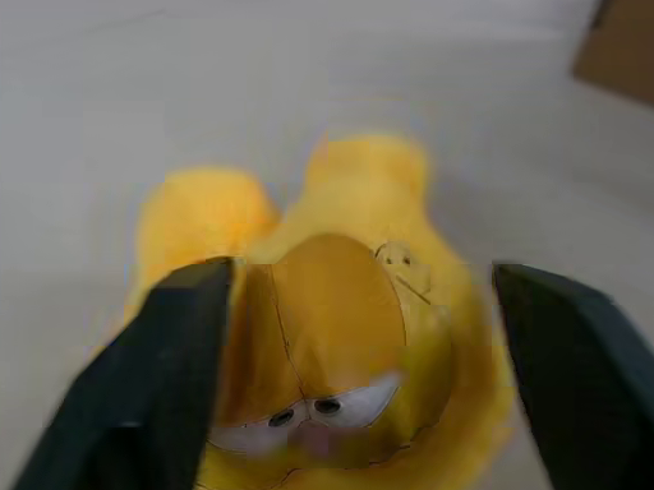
Distance between the point at (x=174, y=328) and the point at (x=212, y=273) please
Give it in centimeters.
Answer: About 2.1 cm.
Find which of the point at (x=457, y=352) and the point at (x=169, y=207) lies farther from the camera.
Answer: The point at (x=169, y=207).
What depth would a depth sensor at the camera report for the point at (x=174, y=328) (centimeters)?
Answer: About 7.0 cm.
Say the depth of the point at (x=258, y=393). Give it in centimeters.
Answer: About 9.5 cm.
Give the depth of the point at (x=212, y=273) relative to the camera. Give it in centimeters.
Answer: About 9.0 cm.
